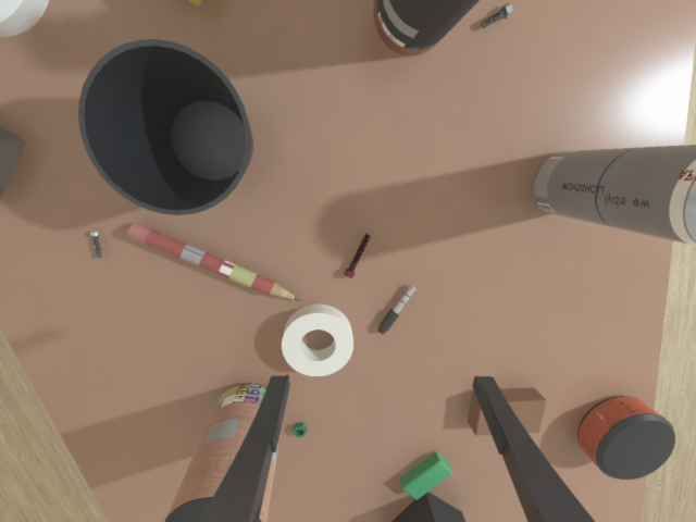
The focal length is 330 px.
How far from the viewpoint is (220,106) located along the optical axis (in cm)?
24.8

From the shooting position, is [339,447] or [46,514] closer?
[339,447]

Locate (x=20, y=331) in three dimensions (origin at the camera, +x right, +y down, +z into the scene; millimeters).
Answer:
(-288, 62, 289)

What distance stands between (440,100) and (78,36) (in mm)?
267

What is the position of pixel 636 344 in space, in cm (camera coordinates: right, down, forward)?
(30.2, 8.7, 34.4)

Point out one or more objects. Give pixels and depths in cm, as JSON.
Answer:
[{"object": "plug", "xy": [395, 311], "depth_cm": 30.3}, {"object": "cup", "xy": [164, 127], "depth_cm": 24.2}, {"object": "bolt", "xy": [357, 257], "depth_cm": 28.6}, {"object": "nut", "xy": [300, 426], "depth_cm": 33.3}, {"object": "can", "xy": [220, 454], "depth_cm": 24.0}, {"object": "marker", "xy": [207, 261], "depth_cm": 27.2}]

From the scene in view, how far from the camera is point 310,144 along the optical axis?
264 mm

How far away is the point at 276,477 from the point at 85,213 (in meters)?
0.319

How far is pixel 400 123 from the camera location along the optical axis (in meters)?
0.265

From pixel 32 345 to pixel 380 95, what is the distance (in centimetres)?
37.1

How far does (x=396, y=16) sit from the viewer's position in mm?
205

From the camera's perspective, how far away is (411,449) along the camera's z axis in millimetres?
361

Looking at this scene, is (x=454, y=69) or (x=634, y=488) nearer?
(x=454, y=69)

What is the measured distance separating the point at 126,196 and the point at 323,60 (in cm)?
16.8

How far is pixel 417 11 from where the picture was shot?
18.5 cm

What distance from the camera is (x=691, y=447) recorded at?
170.7cm

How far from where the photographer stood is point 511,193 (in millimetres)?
288

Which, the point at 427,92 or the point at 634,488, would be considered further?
the point at 634,488
